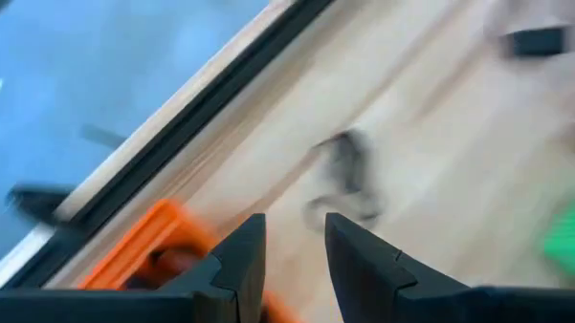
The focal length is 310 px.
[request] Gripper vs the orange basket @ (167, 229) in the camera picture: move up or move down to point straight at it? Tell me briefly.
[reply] Down, in its own frame.
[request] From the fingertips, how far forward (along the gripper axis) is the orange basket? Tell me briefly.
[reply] Still 132 mm.
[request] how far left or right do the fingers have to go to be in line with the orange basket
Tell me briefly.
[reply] Estimate: 97 mm to the left.
